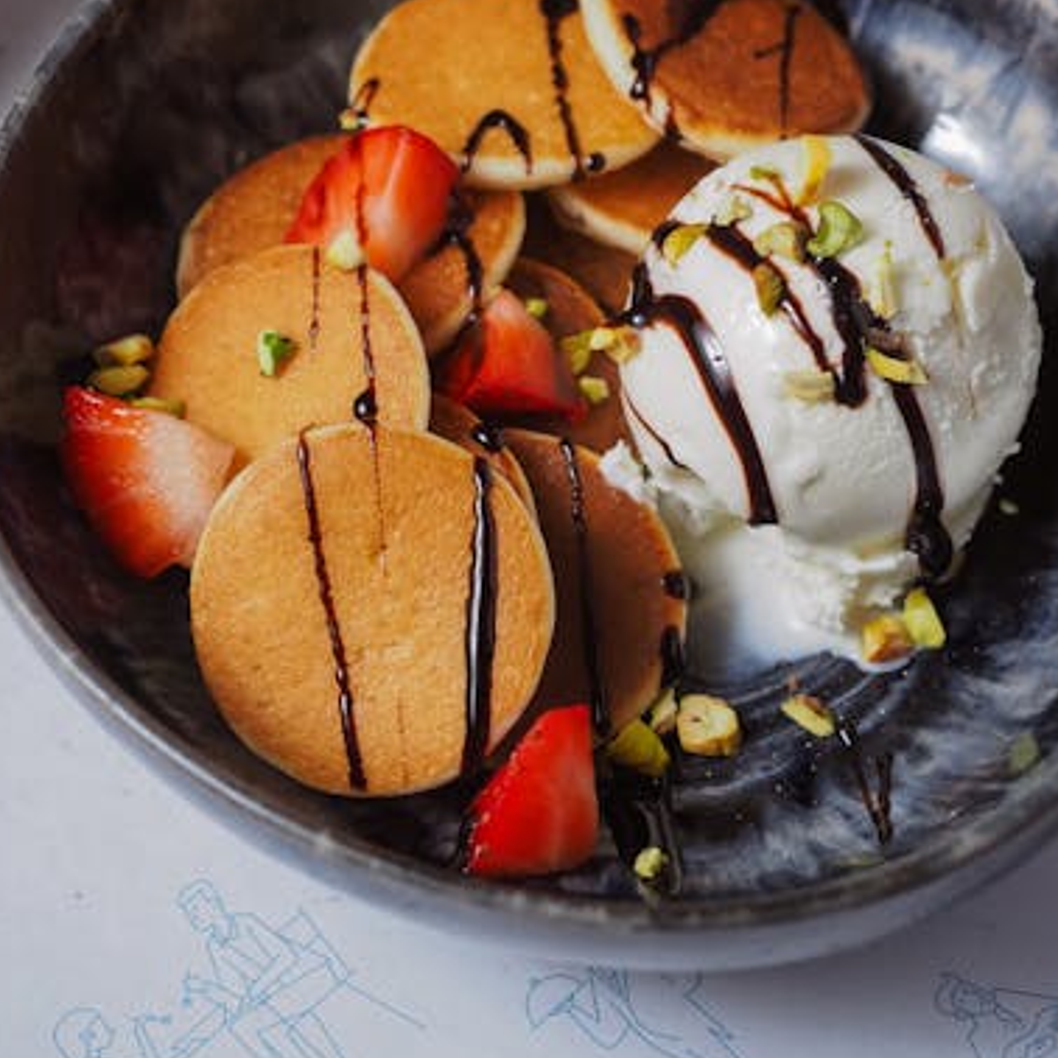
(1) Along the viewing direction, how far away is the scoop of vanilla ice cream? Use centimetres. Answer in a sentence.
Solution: The distance from the camera to the scoop of vanilla ice cream is 42.3 cm.
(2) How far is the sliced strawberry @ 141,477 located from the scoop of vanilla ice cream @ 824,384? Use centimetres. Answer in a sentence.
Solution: distance from the sliced strawberry @ 141,477 to the scoop of vanilla ice cream @ 824,384 is roughly 9.0 cm
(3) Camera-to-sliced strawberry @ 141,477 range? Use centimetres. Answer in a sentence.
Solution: The sliced strawberry @ 141,477 appears at a camera distance of 42.9 cm.
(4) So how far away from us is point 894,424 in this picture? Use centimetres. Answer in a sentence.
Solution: From where the picture was taken, point 894,424 is about 42.8 cm away.
